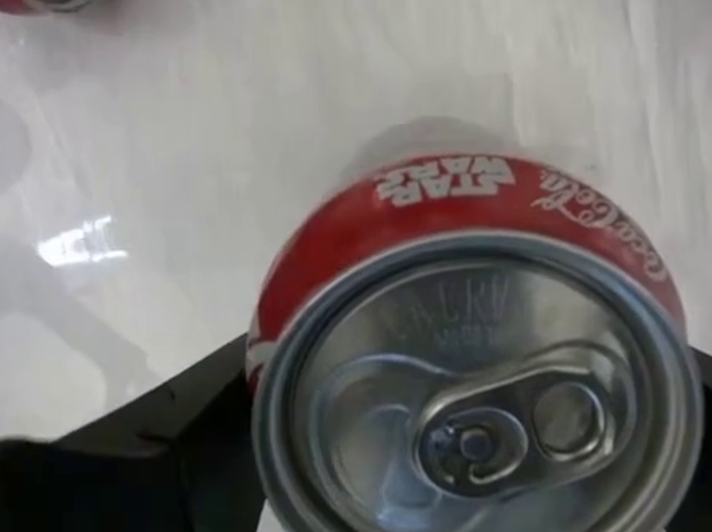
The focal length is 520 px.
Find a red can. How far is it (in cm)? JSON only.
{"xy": [475, 292], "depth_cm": 7.0}
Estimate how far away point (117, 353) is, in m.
0.255
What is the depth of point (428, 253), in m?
0.069
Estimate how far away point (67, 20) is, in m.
0.217
